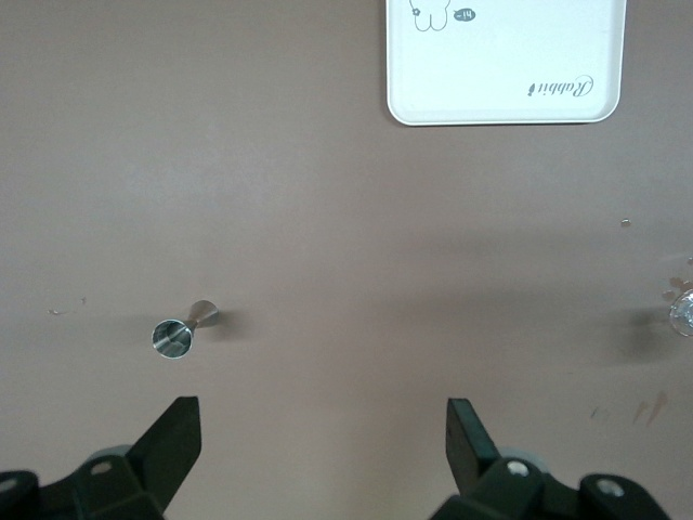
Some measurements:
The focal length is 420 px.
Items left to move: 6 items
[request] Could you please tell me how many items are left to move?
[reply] There are 6 items left to move.
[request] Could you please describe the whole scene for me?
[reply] The photo looks down on a plain, greyish surface with a small shiny metal double-ended cup on the left and part of a white tray with rounded corners at the top. A clear, shiny object is partly visible at the right edge, with a few wet-looking spots near it. Two dark gripper fingers reach in from the bottom.
[request] So is the spot at [605, 249] further from the camera than 41 cm, would you say? Answer in JSON.
[reply] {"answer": true}
[request] depth of the spot at [112, 181]
Measure in centimeters. Answer in JSON.
[reply] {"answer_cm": 57.5}
[request] Pick the nearer of the spot at [510, 391] and the jigger near [182, 328]. Answer in JSON.
[reply] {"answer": "jigger near [182, 328]"}
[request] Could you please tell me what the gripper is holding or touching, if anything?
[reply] The gripper doesn't appear to be holding anything, as its fingers are open with nothing between them.
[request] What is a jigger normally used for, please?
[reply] A jigger is normally used for measuring out liquids when mixing drinks.
